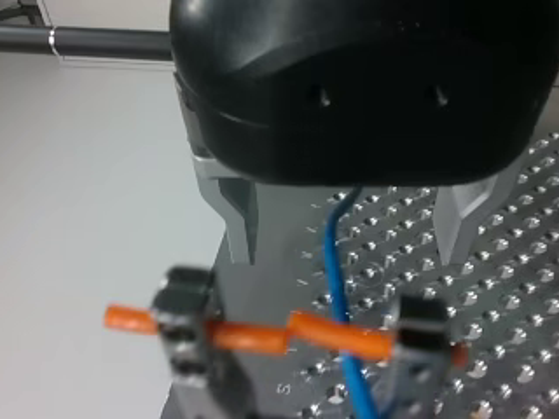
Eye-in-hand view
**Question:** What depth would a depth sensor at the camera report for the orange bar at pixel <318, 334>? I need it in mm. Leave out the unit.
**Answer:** 61

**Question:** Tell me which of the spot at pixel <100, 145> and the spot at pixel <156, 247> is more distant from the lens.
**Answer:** spot at pixel <100, 145>

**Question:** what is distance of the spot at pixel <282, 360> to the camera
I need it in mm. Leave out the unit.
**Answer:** 240

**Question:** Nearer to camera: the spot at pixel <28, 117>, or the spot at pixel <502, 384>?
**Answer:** spot at pixel <502, 384>

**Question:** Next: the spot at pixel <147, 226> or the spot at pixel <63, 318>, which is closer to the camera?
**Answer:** spot at pixel <63, 318>

